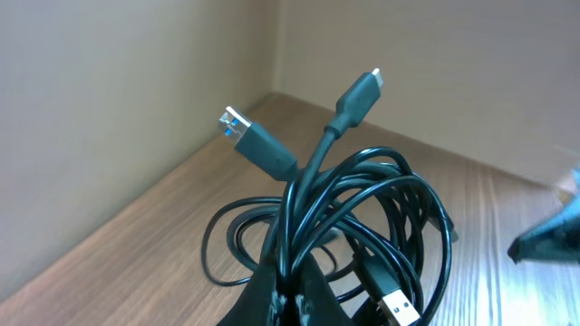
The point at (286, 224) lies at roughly 3.6 in from the camera.
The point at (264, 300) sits 2.5 in from the camera.
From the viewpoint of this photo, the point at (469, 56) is 25.4 in away.
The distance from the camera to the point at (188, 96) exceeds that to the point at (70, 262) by 5.9 in.
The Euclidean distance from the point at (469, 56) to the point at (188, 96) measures 24.3 in.
